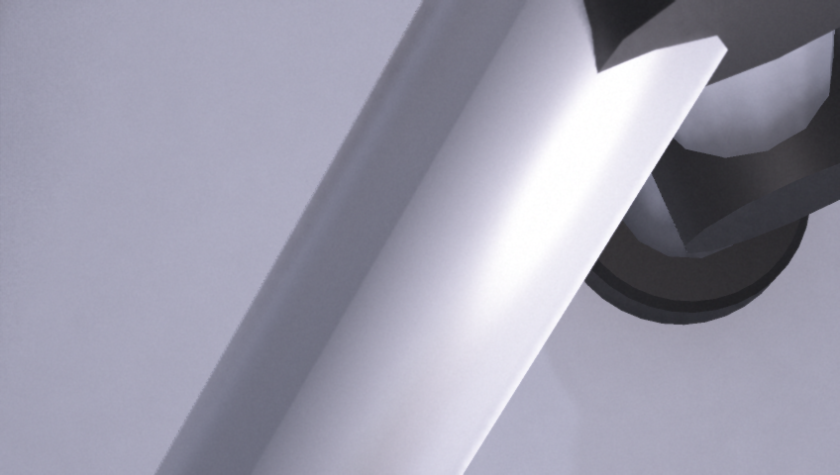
(1) In this image, which is closer: pixel x=723, y=155 or pixel x=323, y=304?
Solution: Pixel x=323, y=304 is nearer.
(2) I'd like the distance from the camera to pixel x=314, y=452.
Solution: Roughly 14.2 in from the viewpoint.
(3) Could you check which is nearer to the camera, pixel x=435, y=405 or pixel x=629, y=259?
Solution: Looks like pixel x=435, y=405.
(4) depth of pixel x=779, y=48
Solution: 14.7 in or so.
(5) How far is pixel x=773, y=2 from me, looking through this camera?
Solution: 13.3 in or so.
(6) What's the spatial distance between pixel x=435, y=405 and pixel x=323, y=304?
Solution: It's about 1.3 in.
(7) I'd like to know the distance between pixel x=629, y=259 and pixel x=779, y=48.
Solution: Roughly 13.1 in.
